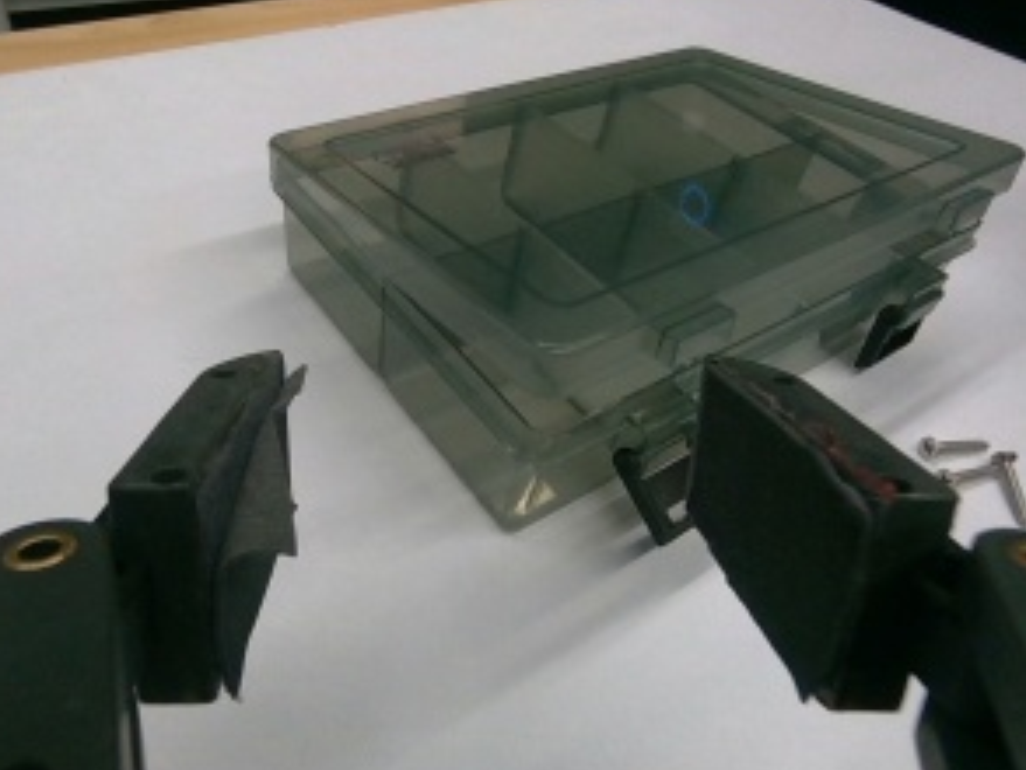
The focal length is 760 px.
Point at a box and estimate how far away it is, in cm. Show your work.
Position in the image: (590, 225)
Edges: (352, 339), (990, 205)
Size in the image = sqrt((990 - 352)^2 + (339 - 205)^2) = 652 px
Actual size ≈ 20.4 cm
Distance = focal length * actual size / size in the image = 760 * 20.4 / 652 = 23.8 cm
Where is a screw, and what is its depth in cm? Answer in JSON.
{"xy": [975, 446], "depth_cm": 23.1}
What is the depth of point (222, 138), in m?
0.323
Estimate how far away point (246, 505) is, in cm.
8.3
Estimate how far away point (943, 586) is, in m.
0.068
